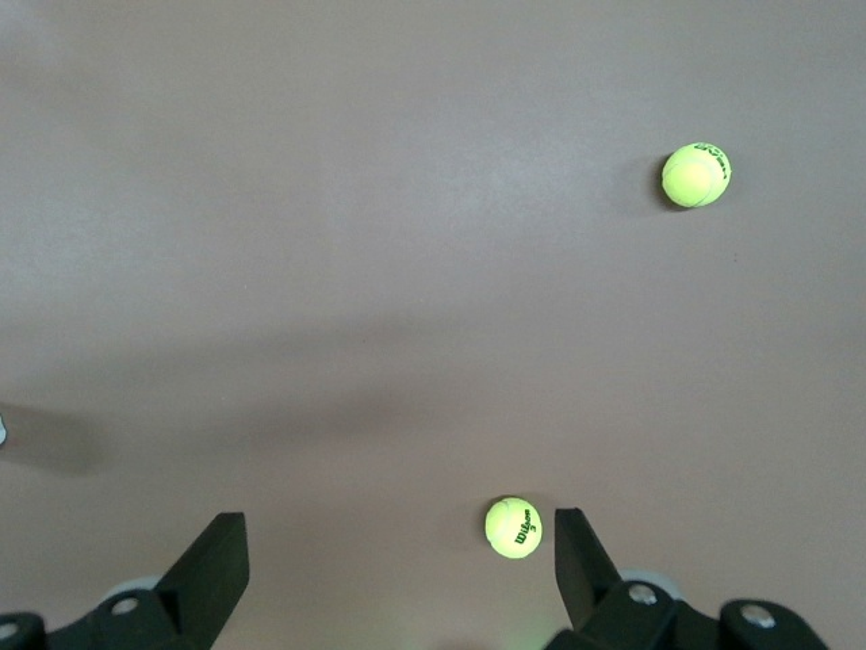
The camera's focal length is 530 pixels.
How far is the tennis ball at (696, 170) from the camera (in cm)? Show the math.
Real size ~ 6.5 cm
Opposite edges: (696, 142), (696, 206)
Apparent size = 206 - 142 = 64 px
Distance = focal length * real size / apparent size = 530 * 6.5 / 64 = 53.8 cm
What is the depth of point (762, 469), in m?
0.654
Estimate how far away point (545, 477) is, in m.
0.658
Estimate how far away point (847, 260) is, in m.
0.608
